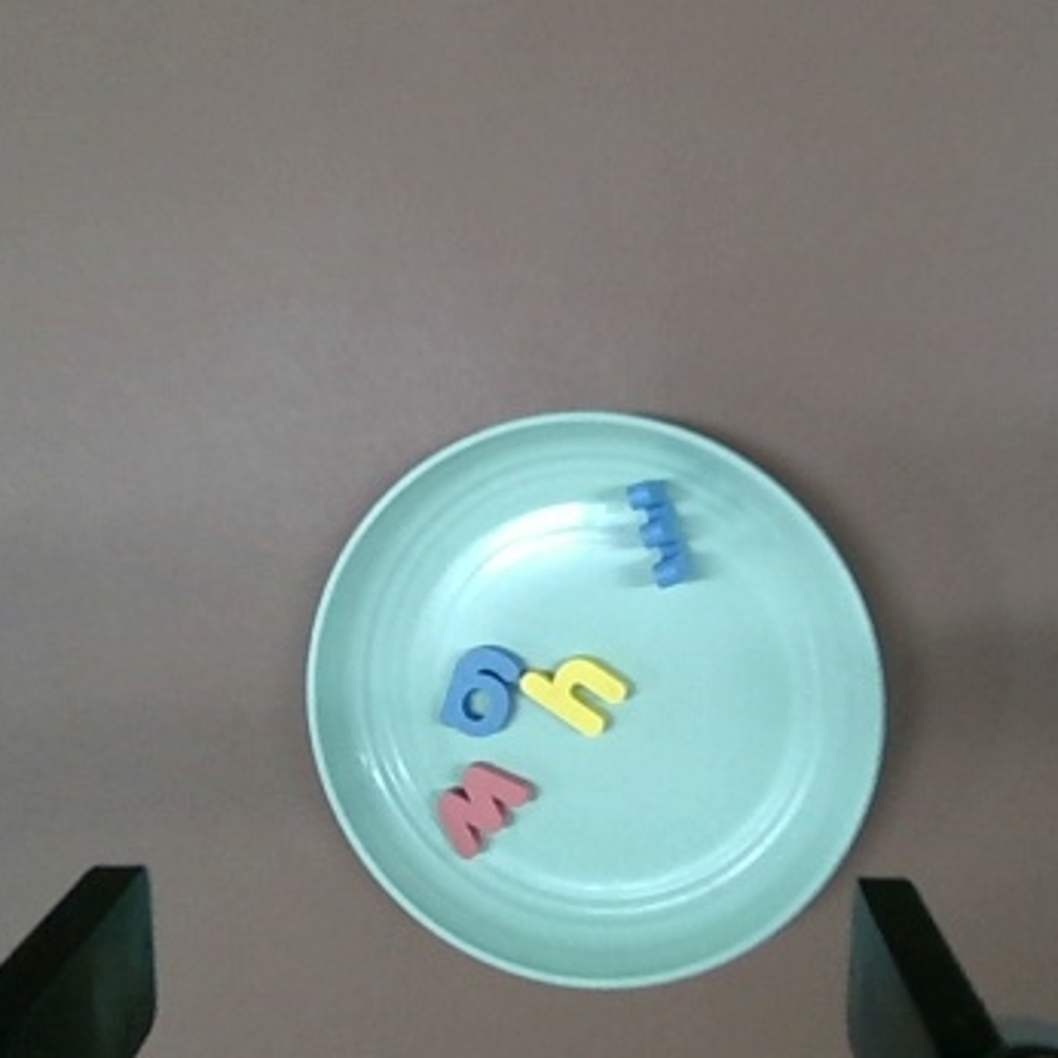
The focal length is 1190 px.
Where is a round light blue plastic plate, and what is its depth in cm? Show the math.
Location: (674, 839)
Edges: (310, 700), (882, 700)
Size in the image = 882 − 310 = 572 px
Physical size ≈ 19.8 cm
Distance from the camera = focal length × physical size / size in the image = 1190 × 19.8 / 572 = 41.2 cm
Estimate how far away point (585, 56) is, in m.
0.421
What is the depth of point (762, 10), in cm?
41.1
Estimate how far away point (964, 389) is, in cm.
40.6
